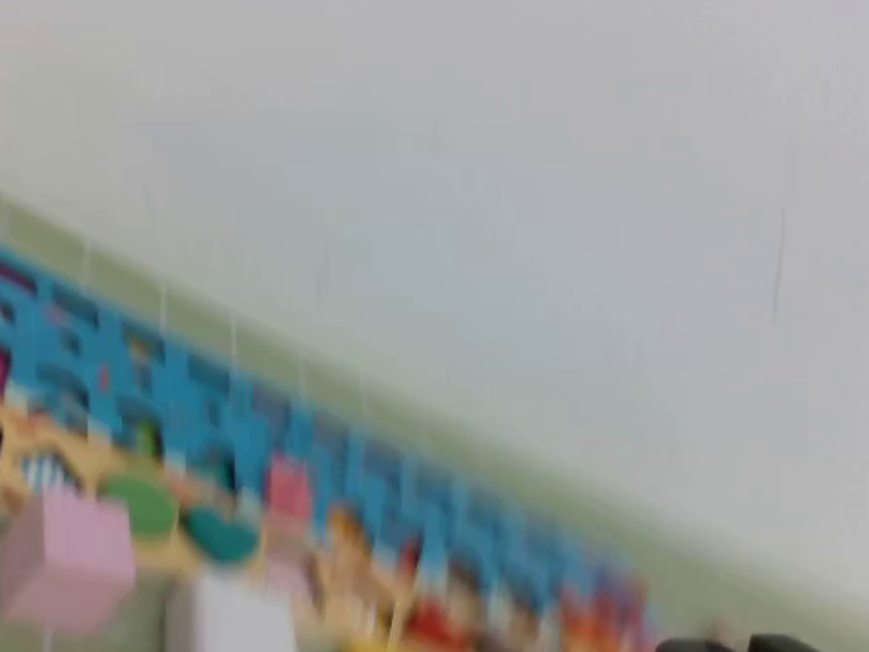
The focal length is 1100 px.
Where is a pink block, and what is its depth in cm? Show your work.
Location: (66, 569)
Endpoints: (67, 490), (67, 631)
Apparent span = 631 - 490 = 141 px
Physical span ≈ 4.9 cm
Distance from the camera = focal length × physical span / apparent span = 1100 × 4.9 / 141 = 38.2 cm
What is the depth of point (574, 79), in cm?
61.3
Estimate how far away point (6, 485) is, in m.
0.43
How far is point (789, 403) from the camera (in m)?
0.78
